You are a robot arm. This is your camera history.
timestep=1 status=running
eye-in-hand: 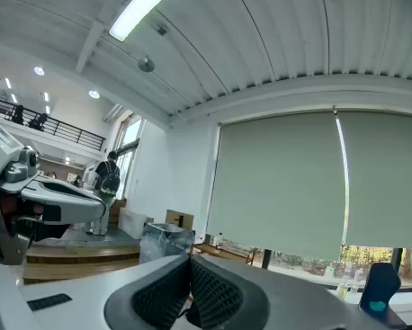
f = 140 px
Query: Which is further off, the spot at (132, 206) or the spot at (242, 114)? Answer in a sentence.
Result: Comparing the spot at (132, 206) with the spot at (242, 114), the object at greater depth is the spot at (132, 206).
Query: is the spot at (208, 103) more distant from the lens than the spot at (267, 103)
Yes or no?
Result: Yes.
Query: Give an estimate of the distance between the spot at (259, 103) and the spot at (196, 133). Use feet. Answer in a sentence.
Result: Between the spot at (259, 103) and the spot at (196, 133), the distance is 4.1 feet.
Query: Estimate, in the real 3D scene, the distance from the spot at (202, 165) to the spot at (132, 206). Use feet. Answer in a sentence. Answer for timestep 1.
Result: The spot at (202, 165) and the spot at (132, 206) are 7.8 feet apart.
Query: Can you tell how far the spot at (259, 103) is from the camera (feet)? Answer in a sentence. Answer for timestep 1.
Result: The camera is separated from the spot at (259, 103) by 7.1 feet.
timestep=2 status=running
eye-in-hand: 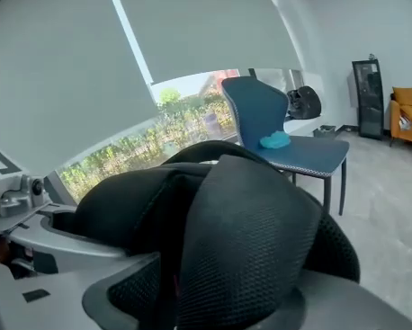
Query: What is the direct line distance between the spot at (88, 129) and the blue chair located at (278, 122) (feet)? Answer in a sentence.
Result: Going straight from the spot at (88, 129) to the blue chair located at (278, 122) covers 3.9 feet.
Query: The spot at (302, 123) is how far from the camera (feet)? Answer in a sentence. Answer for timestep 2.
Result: Looking through the camera, the spot at (302, 123) is about 4.5 feet away.
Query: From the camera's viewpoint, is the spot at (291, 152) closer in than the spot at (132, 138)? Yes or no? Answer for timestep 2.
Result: Yes.
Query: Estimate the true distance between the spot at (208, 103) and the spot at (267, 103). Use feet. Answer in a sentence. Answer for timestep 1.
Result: Going straight from the spot at (208, 103) to the spot at (267, 103) covers 3.5 feet.
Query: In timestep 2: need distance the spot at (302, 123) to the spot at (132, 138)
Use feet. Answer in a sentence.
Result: The spot at (302, 123) and the spot at (132, 138) are 5.5 feet apart.
